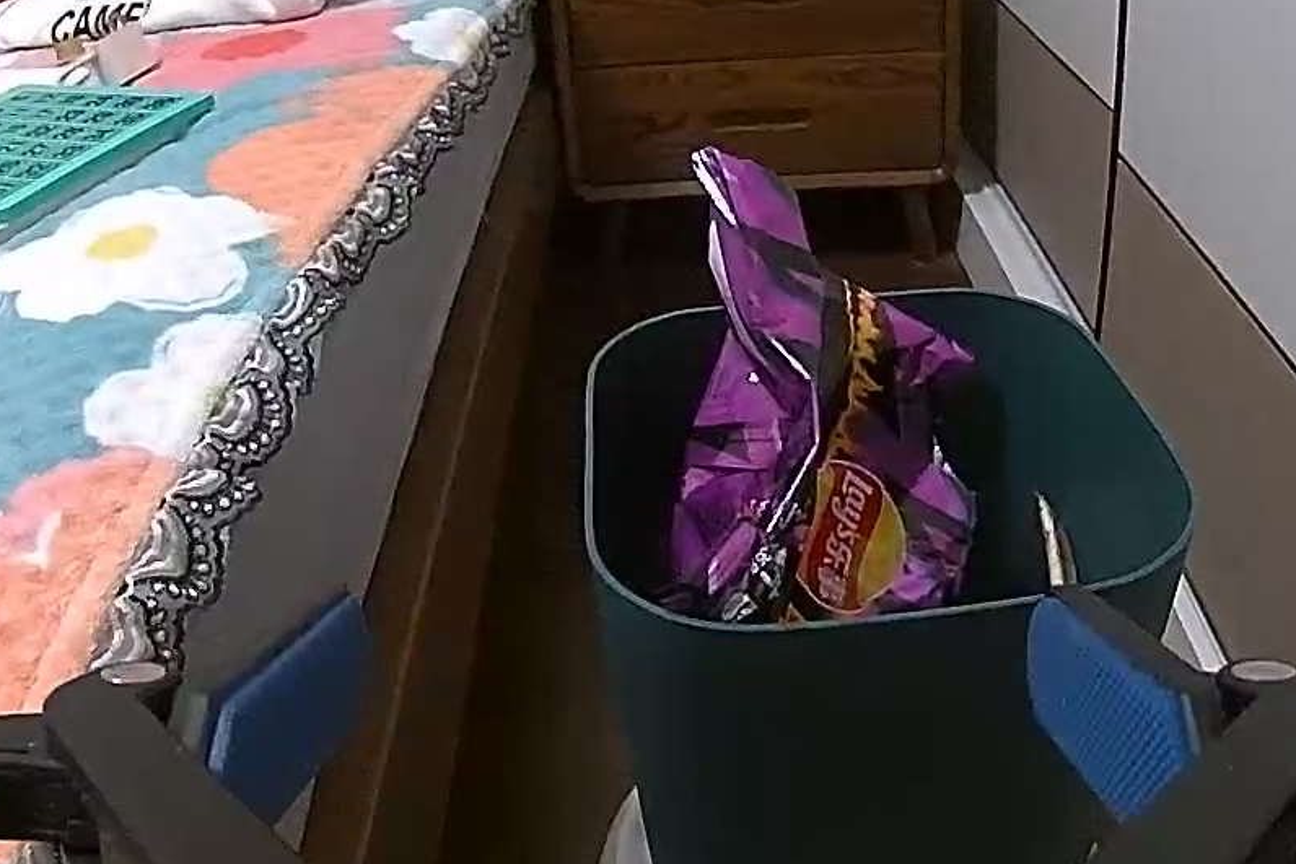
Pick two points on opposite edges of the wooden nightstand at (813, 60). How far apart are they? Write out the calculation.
Actual span ≈ 48.7 cm
Edge pixels: (556, 56), (958, 63)
Apparent span = √((958 - 556)² + (63 - 56)²) = 402 px
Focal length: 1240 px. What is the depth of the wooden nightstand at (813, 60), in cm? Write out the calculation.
Distance = focal length × actual span / apparent span = 1240 × 48.7 / 402 = 150.2 cm
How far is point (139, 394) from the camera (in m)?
0.492
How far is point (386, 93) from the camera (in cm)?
84.5
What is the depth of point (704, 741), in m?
0.435
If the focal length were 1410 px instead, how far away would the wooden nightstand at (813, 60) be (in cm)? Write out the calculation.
Distance = focal length × actual span / apparent span = 1410 × 48.7 / 402 = 170.8 cm
